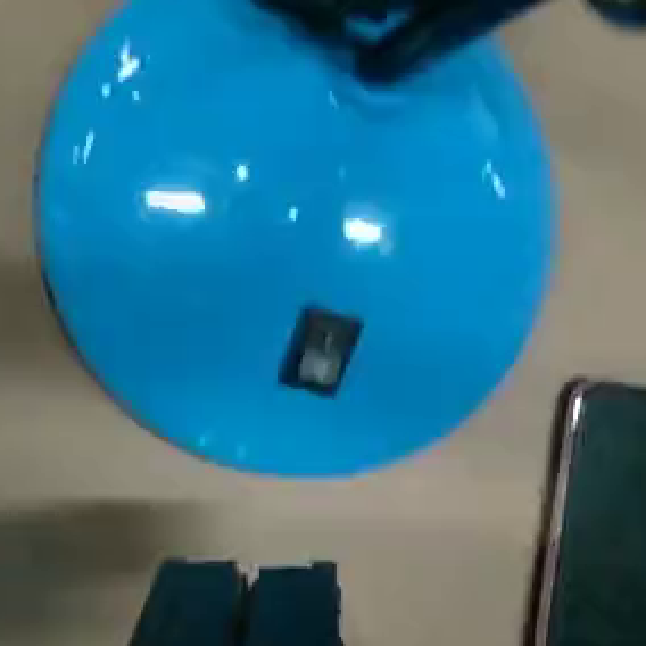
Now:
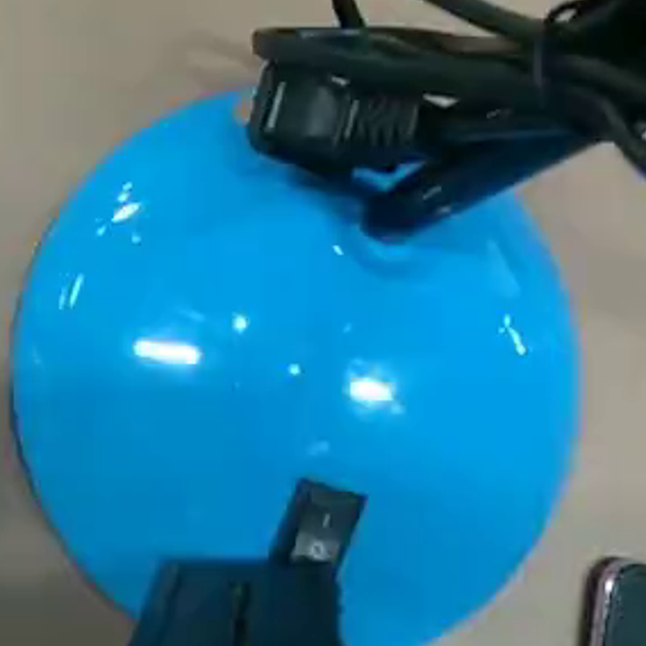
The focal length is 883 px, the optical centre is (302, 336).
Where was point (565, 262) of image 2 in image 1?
[542, 108]
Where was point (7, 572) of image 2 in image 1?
[46, 399]
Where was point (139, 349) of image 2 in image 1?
[151, 198]
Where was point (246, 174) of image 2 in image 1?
[245, 28]
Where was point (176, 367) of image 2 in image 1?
[185, 217]
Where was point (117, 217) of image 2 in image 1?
[121, 75]
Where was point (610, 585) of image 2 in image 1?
[579, 404]
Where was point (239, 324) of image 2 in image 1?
[242, 172]
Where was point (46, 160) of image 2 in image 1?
[54, 20]
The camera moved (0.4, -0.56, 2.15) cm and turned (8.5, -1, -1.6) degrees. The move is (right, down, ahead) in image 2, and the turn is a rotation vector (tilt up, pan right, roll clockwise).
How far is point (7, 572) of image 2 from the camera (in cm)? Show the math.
In image 1: (46, 399)
Lens distortion: small
With the camera's turn undone = (46, 399) rotated by (-8.5, 1, 1.6) degrees = (54, 525)
Shift in x = 54 - 7 = 47 px
Pixels from centre = 54 - 302 = -248 px
Depth = (focal length * move right - pixels from centre * move ahead) / shift = (883 * 0.4 - (-248) * 2.15) / 47 = (353.2 - (-533.2)) / 47 = 886.4 / 47 = 18.9 cm
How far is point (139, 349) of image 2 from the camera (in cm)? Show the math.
In image 1: (151, 198)
Lens distortion: small
With the camera's turn undone = (151, 198) rotated by (-8.5, 1, 1.6) degrees = (171, 326)
Shift in x = 171 - 139 = 32 px
Pixels from centre = 171 - 302 = -131 px
Depth = (focal length * move right - pixels from centre * move ahead) / shift = (883 * 0.4 - (-131) * 2.15) / 32 = (353.2 - (-281.65)) / 32 = 634.85 / 32 = 19.8 cm
